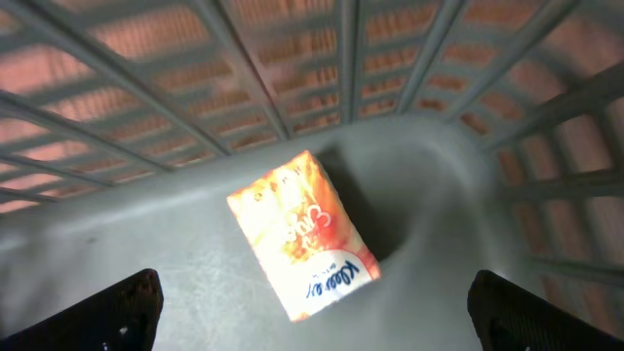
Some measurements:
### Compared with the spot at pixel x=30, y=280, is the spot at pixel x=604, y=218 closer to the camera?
Yes.

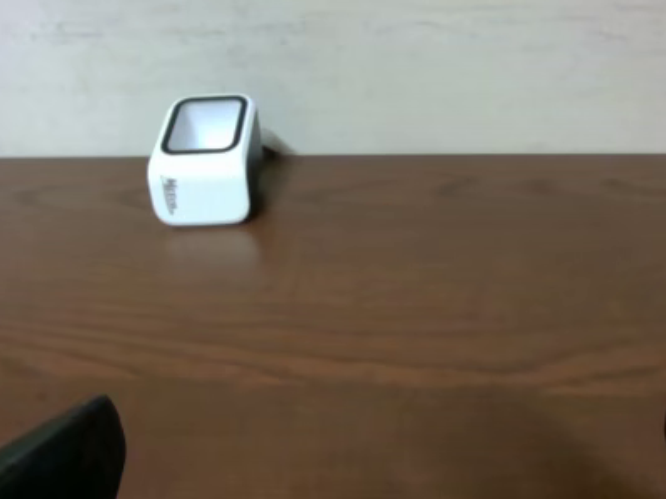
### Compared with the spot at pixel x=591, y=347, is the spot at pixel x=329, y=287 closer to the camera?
No.

